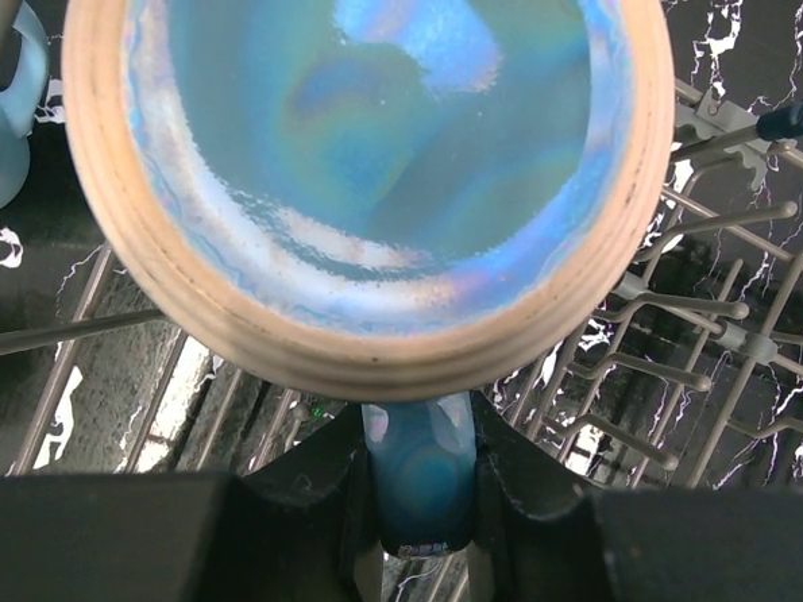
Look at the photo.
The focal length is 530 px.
How far left or right should I steer the arm to line up with the light blue mug located at column 14, row 168? Answer in cm. Digits only. Positive means right.
=> -17.4
find the forward offset of the light blue mug located at column 14, row 168 from the fingertips along the approach axis
Answer in cm. Digits only.
=> 10.9
